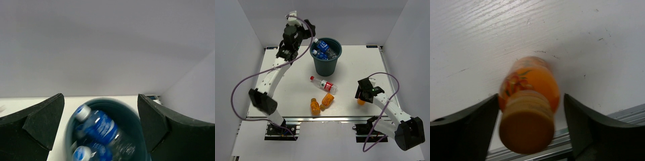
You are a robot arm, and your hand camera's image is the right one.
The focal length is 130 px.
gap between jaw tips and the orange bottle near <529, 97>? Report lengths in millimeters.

58

